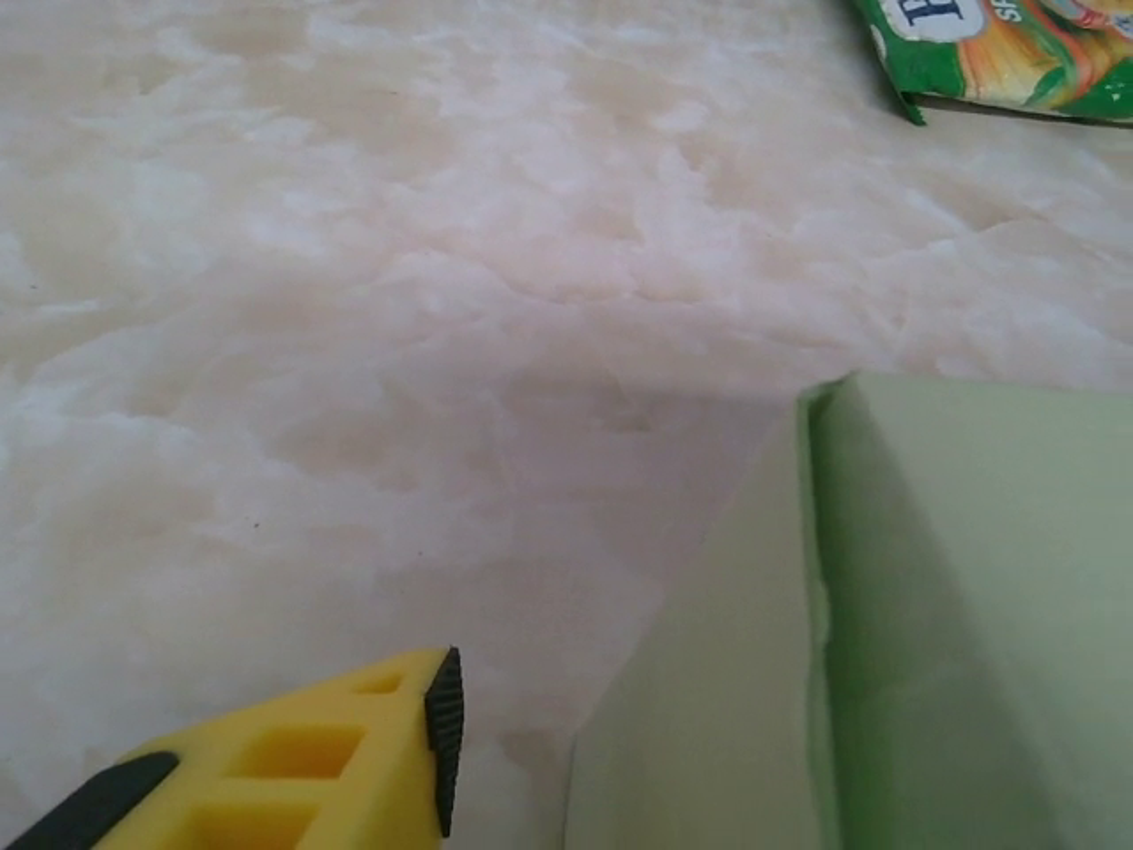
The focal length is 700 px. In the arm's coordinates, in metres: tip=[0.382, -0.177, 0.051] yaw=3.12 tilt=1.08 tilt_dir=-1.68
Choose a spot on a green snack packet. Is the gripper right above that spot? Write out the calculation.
Green snack packet: at (1052, 57)
Where the gripper would land: (526, 745)
Gap right in the picture ≈ 0.184 m
Gap up in the picture ≈ 0.234 m
Picture right, in the arm's axes = (cos(yaw), sin(yaw)) = (cos(3.12), sin(3.12)) = (-1.000, 0.022)
Picture up, in the arm's axes = (-sin(yaw), cos(yaw)) = (-0.022, -1.000)
Move = gap right · picture right + gap up · picture up = 0.184 · (-1.000, 0.022) + 0.234 · (-0.022, -1.000) = (-0.189, -0.230) m
Goal = tip + move = (0.382, -0.177) + (-0.189, -0.230) = (0.193, -0.407) m
Length of the move = √((-0.189)² + (-0.230)²) = 0.298 m
Lined up (within 0.02 m)? 0.298 ≥ 0.02, so no
